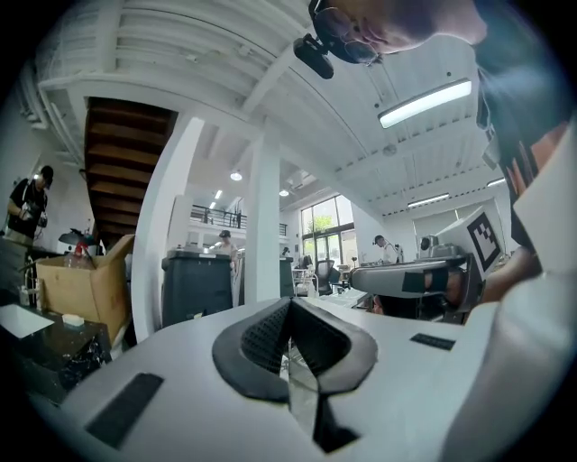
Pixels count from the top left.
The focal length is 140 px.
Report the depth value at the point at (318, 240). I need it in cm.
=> 695.9 cm
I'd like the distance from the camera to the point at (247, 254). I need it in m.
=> 1.136 m
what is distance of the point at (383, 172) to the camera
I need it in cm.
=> 236.1 cm
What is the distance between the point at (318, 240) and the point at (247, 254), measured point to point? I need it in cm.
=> 612.7 cm
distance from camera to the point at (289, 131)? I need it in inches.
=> 62.6 in
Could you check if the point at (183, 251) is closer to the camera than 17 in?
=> No
